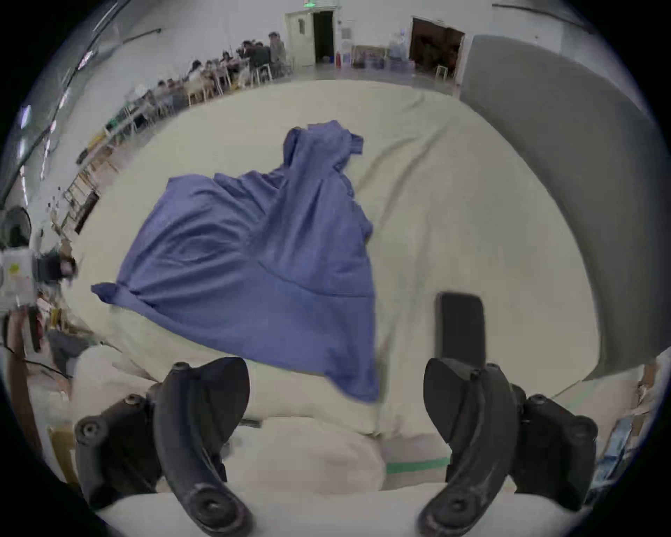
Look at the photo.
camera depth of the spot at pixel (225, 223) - 31 cm.
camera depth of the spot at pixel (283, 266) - 26 cm.
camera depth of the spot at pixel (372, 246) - 28 cm.
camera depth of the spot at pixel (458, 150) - 41 cm.
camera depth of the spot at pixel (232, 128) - 53 cm.
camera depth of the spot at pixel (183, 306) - 24 cm.
